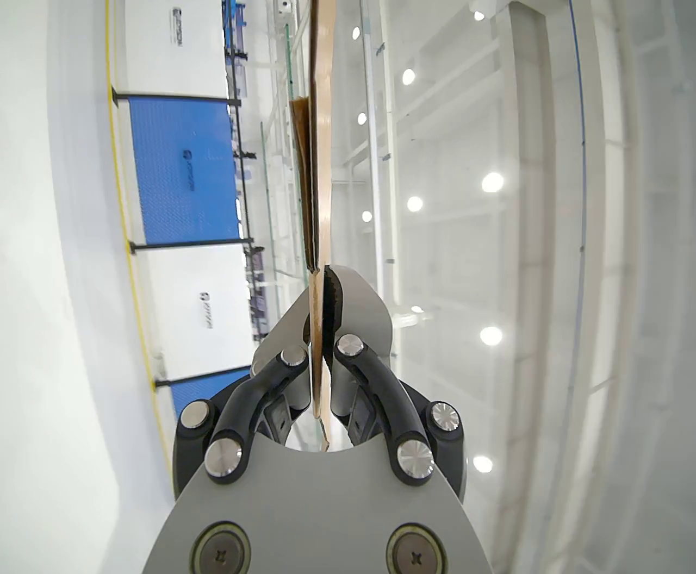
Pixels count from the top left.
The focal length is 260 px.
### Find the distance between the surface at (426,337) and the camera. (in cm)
420.2 centimeters

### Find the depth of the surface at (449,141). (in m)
3.576 meters

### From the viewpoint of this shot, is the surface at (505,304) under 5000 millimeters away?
yes

